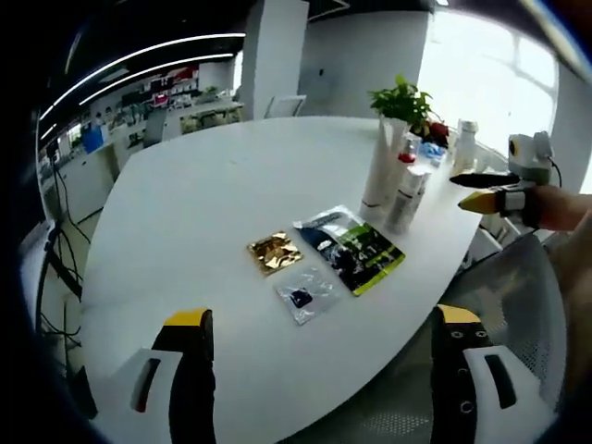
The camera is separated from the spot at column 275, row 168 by 48.8cm.
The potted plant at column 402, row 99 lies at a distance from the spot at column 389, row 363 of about 109.7cm.
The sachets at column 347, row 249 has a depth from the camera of 29.3cm.
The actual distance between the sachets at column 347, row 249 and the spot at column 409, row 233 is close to 13.9cm.
